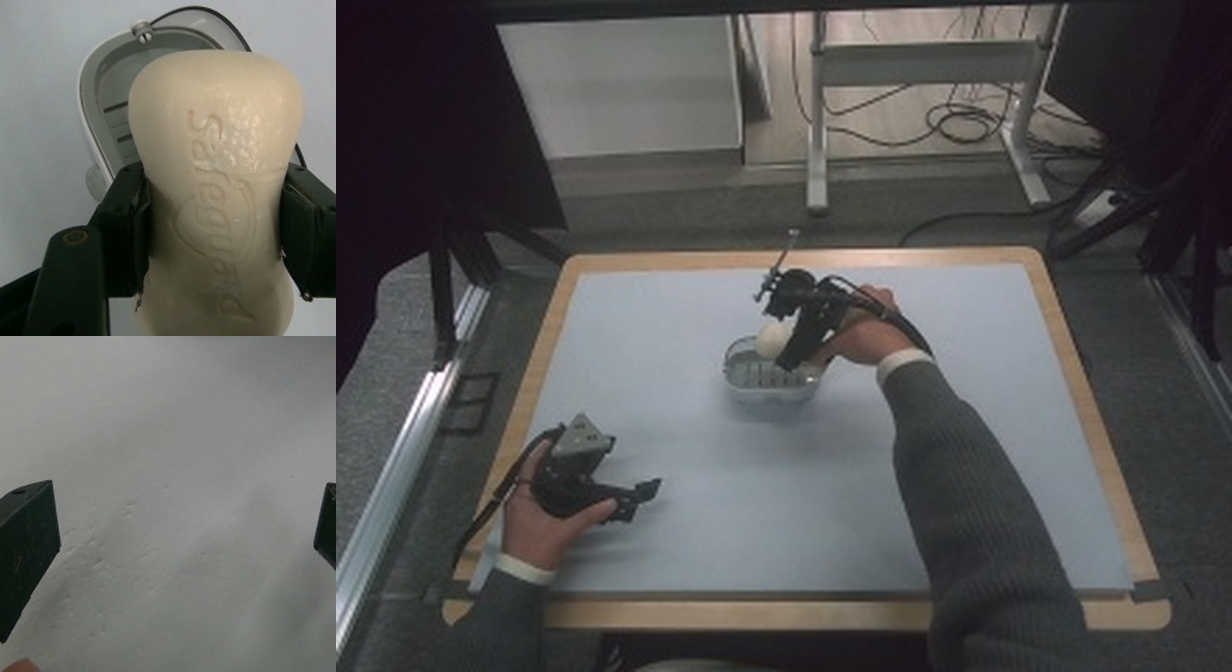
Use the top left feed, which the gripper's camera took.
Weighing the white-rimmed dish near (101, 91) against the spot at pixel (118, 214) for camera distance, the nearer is the spot at pixel (118, 214).
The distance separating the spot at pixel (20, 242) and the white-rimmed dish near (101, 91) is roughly 107 millimetres.
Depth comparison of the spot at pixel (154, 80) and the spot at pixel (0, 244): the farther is the spot at pixel (0, 244).
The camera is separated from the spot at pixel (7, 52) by 198 millimetres.
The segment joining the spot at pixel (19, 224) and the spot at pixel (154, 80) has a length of 150 millimetres.
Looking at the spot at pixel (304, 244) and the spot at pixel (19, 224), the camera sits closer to the spot at pixel (304, 244).
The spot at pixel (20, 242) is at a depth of 189 millimetres.
